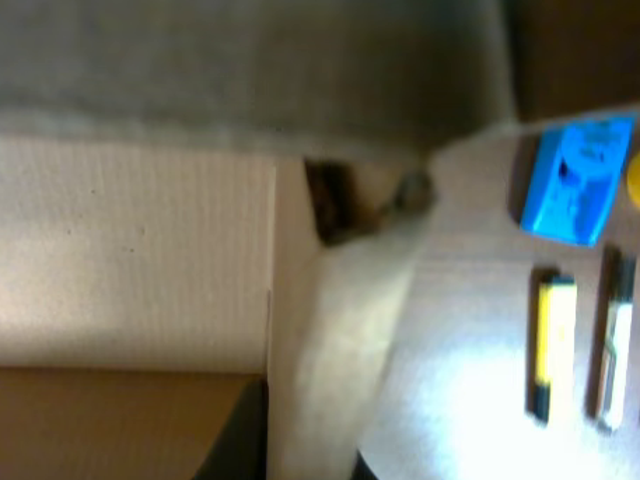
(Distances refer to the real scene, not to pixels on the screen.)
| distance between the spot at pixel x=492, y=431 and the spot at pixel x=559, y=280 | 5.0 inches |
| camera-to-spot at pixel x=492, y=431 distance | 14.2 inches |
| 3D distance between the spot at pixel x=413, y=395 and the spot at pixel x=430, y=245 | 4.5 inches |
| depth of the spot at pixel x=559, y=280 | 14.1 inches |
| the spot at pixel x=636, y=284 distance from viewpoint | 14.7 inches |
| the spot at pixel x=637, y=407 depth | 15.0 inches |
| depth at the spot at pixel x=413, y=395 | 13.7 inches |
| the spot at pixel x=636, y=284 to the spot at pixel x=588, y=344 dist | 2.4 inches |
